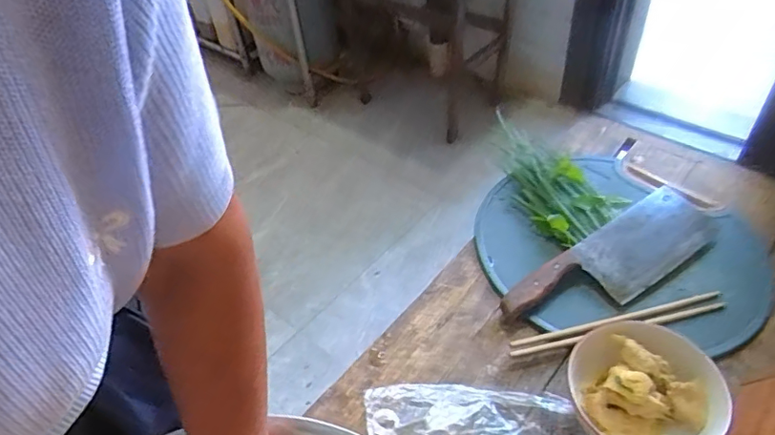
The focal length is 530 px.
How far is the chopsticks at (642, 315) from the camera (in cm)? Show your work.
Opposite edges: (509, 355), (723, 302)
Real span: about 25.3 cm
Apparent span = sqrt((723 - 509)^2 + (355 - 302)^2) = 220 px
Depth = focal length * real span / apparent span = 530 * 25.3 / 220 = 61.0 cm
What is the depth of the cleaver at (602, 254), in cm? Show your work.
Opposite edges: (510, 318), (688, 200)
Real span: about 26.5 cm
Apparent span = sqrt((688 - 510)^2 + (318 - 200)^2) = 214 px
Depth = focal length * real span / apparent span = 530 * 26.5 / 214 = 65.6 cm
